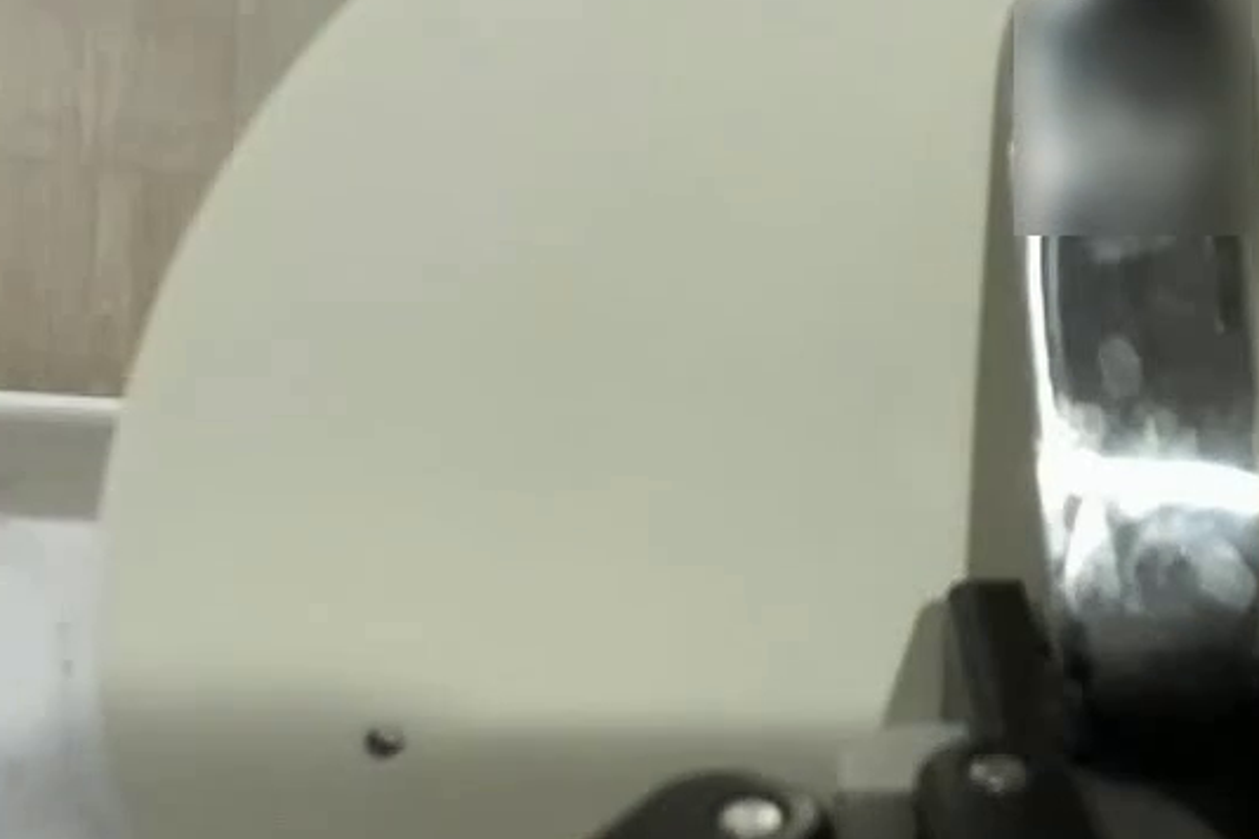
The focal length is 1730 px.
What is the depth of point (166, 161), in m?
1.15
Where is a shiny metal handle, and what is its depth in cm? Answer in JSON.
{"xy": [1130, 34], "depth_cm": 15.1}
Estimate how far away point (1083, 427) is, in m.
0.15
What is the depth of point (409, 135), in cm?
15.7
